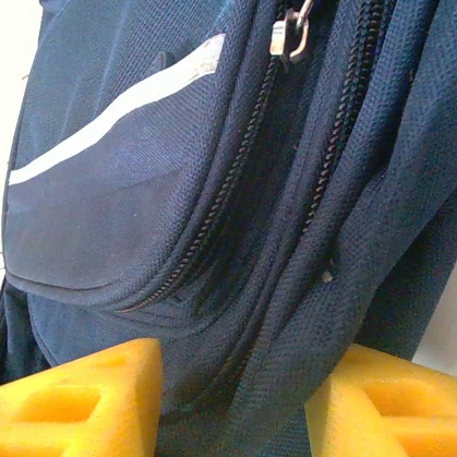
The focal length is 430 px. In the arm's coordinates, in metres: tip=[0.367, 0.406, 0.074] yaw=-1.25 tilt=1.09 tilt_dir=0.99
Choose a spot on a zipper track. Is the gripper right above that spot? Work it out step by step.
Zipper track: pixel (194, 257)
Where the gripper would land: (231, 358)
Offset right in the picture ≈ 0.002 m
Offset up in the picture ≈ 0.021 m
Picture right, in the arm's axes = (cos(yaw), sin(yaw)) = (cos(-1.25), sin(-1.25)) = (0.315, -0.949)
Picture up, in the arm's axes = (-sin(yaw), cos(yaw)) = (0.949, 0.315)
Move = offset right × picture right + offset up × picture up = 0.002 × (0.315, -0.949) + 0.021 × (0.949, 0.315) = (0.021, 0.005) m
Goal = tip + move = (0.367, 0.406) + (0.021, 0.005) = (0.388, 0.411) m
Distance to move = √(0.021² + 0.005²) = 0.022 m
Lined up (within 0.02 m)? 0.022 ≥ 0.02, so no
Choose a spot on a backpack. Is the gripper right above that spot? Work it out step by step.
Backpack: pixel (264, 118)
Where the gripper would land: (231, 358)
Offset right in the picture ≈ 0.022 m
Offset up in the picture ≈ 0.045 m
Picture right, in the arm's axes = (cos(yaw), sin(yaw)) = (cos(-1.25), sin(-1.25)) = (0.315, -0.949)
Picture up, in the arm's axes = (-sin(yaw), cos(yaw)) = (0.949, 0.315)
Move = offset right × picture right + offset up × picture up = 0.022 × (0.315, -0.949) + 0.045 × (0.949, 0.315) = (0.050, -0.007) m
Goal = tip + move = (0.367, 0.406) + (0.050, -0.007) = (0.417, 0.399) m
Distance to move = √(0.050² + (-0.007)²) = 0.050 m
Lined up (within 0.02 m)? 0.050 ≥ 0.02, so no
